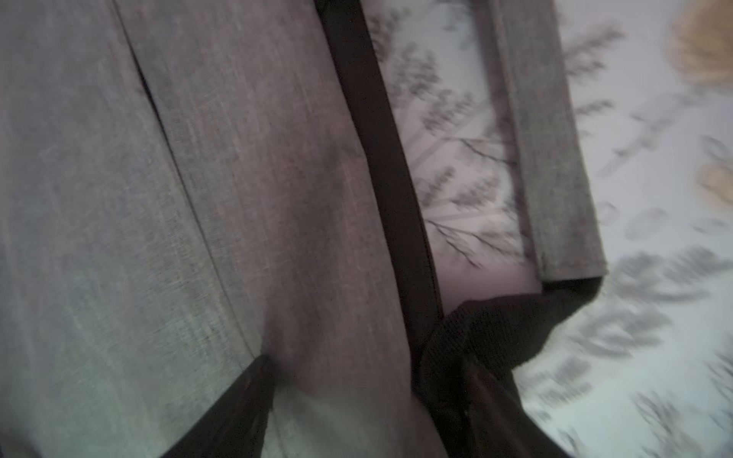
Query: Farther one, the floral tablecloth near (654, 336) or point (75, 350)? Answer in a sentence.
Result: When the floral tablecloth near (654, 336) and point (75, 350) are compared by camera distance, the farther is point (75, 350).
Query: what depth is point (152, 94) at
Tell me briefly.
Result: The photo places point (152, 94) at a depth of 8.9 cm.
Query: Depth of point (492, 347) from the viewer? Tell me briefly.
Result: Along the camera's viewing axis, point (492, 347) is 8.7 cm out.
Query: Measure how far the floral tablecloth near (654, 336) and point (152, 94) are from each other. Tell me briefly.
Result: The floral tablecloth near (654, 336) and point (152, 94) are 18.5 cm apart.
Query: Distance of point (573, 287) from the lens? Tell me briefly.
Result: The camera sees point (573, 287) at a depth of 8.9 cm.
